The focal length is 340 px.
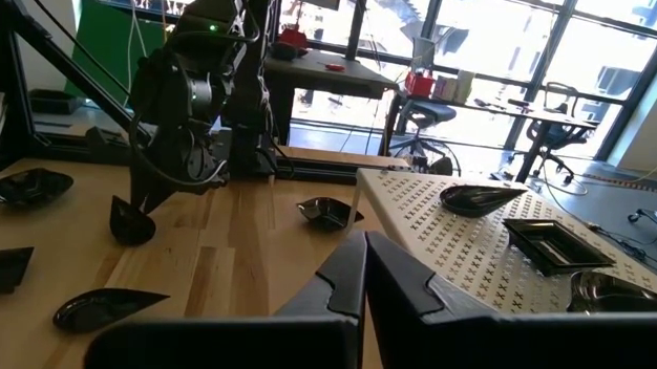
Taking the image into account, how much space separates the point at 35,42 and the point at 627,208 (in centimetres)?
428.5

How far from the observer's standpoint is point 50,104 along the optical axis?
2832mm

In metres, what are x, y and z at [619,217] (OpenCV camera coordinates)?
(2.624, 0.298, 2.971)

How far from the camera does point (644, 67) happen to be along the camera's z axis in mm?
3693

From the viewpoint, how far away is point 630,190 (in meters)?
3.62

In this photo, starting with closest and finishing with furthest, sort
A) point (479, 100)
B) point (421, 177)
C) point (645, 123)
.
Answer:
point (421, 177) < point (479, 100) < point (645, 123)

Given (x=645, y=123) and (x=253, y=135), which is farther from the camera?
(x=645, y=123)

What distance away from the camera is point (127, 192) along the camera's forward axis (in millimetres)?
535

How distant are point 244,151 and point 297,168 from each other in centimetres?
11.4

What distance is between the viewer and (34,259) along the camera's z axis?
38.5 cm

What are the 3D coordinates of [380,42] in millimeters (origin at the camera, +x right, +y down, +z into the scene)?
(514, -1407, 3342)

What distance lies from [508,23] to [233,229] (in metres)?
3.85

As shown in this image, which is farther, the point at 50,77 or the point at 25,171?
the point at 50,77

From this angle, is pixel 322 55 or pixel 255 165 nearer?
pixel 255 165

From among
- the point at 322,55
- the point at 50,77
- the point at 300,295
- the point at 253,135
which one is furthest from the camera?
the point at 50,77

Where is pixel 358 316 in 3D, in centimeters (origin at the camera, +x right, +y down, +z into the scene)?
(0.5, 2.2, 5.7)

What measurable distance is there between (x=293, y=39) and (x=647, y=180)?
4693 mm

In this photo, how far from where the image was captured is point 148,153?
0.41 meters

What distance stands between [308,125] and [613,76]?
345.8 centimetres

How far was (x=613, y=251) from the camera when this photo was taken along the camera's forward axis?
30.9cm

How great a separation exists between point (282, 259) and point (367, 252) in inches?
15.25

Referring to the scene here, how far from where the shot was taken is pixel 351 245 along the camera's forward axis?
0.09 metres

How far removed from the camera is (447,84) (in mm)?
2289
